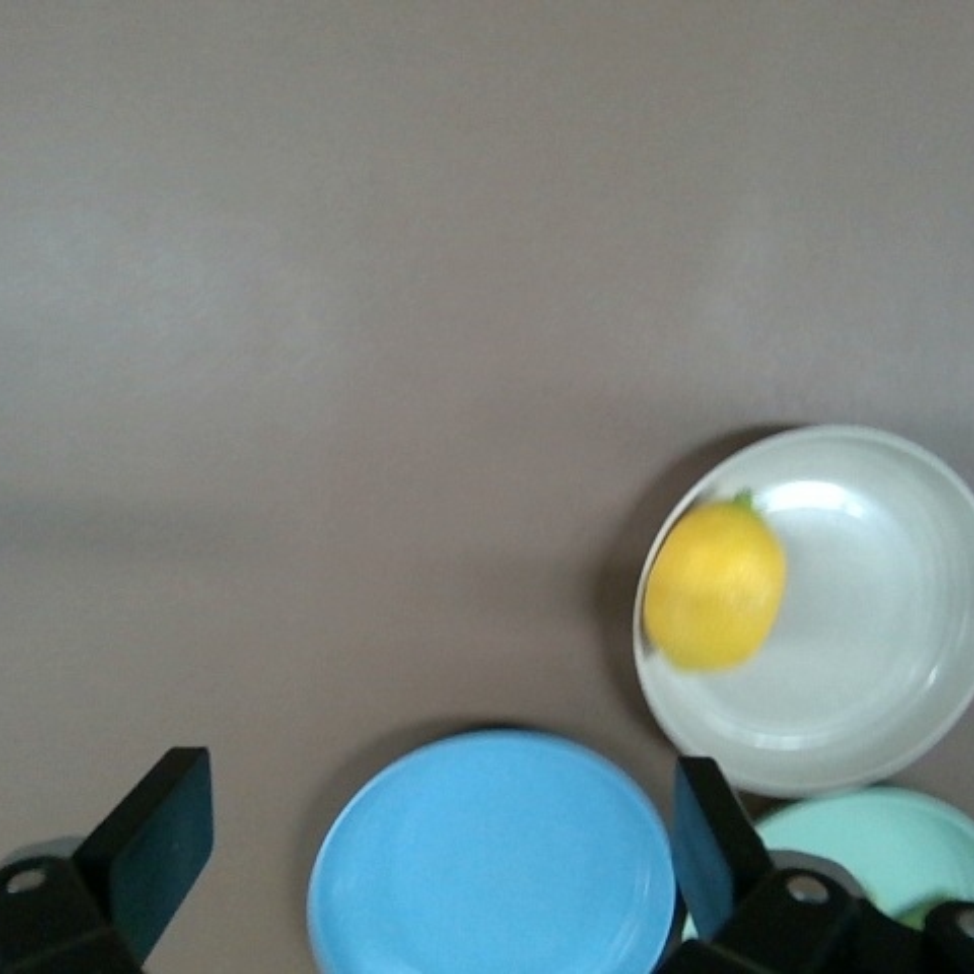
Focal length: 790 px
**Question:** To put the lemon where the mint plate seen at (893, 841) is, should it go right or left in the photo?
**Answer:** right

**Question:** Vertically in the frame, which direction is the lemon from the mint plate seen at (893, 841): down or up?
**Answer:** up

